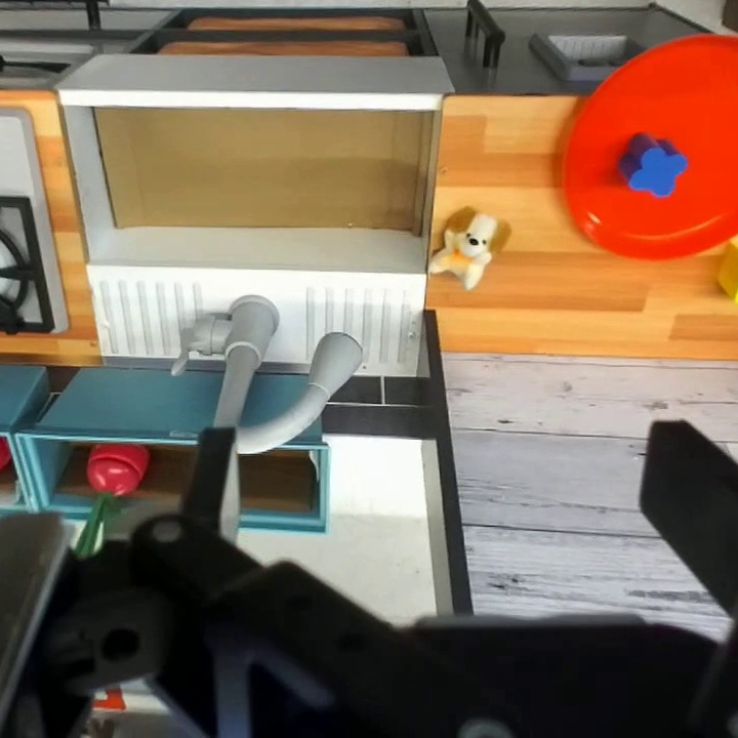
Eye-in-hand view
the sink seen at (255, 250) or the grey faucet seen at (309, 402) farther away - The sink
the block seen at (652, 165)_width - 1.8 inches
the small plush dog seen at (467, 250) camera distance - 26.4 inches
